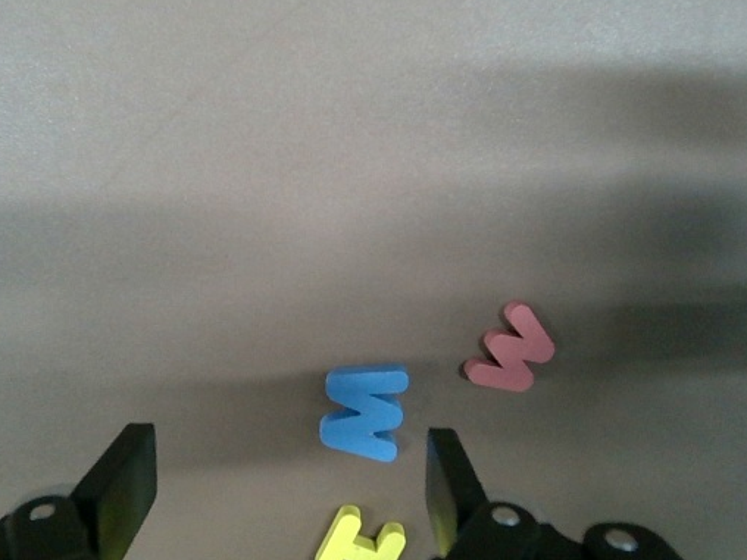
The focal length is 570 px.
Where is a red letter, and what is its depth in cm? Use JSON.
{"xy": [510, 347], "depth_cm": 21.9}
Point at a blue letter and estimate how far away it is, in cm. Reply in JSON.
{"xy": [366, 413], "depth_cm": 22.2}
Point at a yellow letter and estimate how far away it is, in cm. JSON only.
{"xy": [361, 551], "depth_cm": 23.1}
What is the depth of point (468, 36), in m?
0.207
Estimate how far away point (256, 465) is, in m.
0.232
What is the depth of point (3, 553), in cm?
10.3
